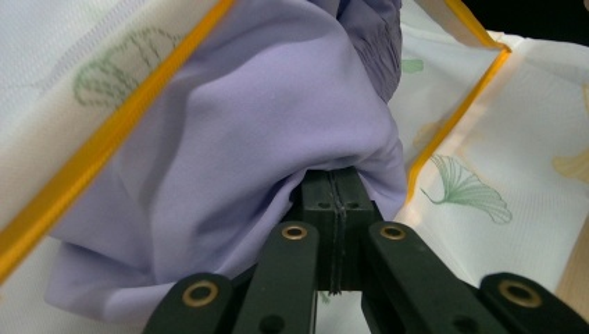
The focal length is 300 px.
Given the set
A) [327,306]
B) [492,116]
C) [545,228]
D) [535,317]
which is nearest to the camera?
[535,317]

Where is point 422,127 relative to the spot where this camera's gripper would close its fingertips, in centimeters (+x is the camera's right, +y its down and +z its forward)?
(7.3, -3.3, 8.2)

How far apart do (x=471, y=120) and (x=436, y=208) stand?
0.090 m

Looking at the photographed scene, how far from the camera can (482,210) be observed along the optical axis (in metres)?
0.156

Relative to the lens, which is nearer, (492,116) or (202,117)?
(202,117)

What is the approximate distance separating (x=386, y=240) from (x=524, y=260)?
0.374ft

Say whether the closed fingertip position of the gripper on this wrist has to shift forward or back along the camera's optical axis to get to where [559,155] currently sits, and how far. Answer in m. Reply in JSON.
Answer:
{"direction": "forward", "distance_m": 0.079}

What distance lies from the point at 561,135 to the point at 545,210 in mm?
79

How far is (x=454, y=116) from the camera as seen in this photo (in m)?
0.208

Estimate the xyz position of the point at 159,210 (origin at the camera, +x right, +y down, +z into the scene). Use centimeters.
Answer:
(-3.4, 1.1, 7.6)

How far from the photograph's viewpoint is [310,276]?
0.193ft

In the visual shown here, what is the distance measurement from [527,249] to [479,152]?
6.5 cm

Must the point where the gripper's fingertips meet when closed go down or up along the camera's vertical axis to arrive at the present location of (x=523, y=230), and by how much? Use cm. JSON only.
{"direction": "down", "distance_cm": 2.4}

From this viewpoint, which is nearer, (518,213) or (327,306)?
(327,306)

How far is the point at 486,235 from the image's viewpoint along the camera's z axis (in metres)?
0.146

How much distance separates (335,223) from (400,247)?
18 millimetres

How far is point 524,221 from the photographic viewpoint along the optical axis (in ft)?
0.508

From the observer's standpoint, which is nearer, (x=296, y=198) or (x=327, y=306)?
(x=296, y=198)

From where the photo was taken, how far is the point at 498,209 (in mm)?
158

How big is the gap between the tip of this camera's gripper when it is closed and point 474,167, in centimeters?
11.5

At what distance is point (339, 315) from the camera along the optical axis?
113 mm

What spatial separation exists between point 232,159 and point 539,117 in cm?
24.1

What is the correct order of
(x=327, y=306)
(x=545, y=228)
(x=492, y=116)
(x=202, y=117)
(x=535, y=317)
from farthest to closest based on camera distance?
(x=492, y=116), (x=545, y=228), (x=327, y=306), (x=202, y=117), (x=535, y=317)

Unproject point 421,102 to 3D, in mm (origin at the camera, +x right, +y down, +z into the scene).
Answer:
(90, -46, 214)

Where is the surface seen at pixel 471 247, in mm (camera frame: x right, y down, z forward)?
(83, 38, 141)

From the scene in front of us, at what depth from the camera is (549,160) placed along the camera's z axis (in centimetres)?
18.8

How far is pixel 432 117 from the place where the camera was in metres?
0.204
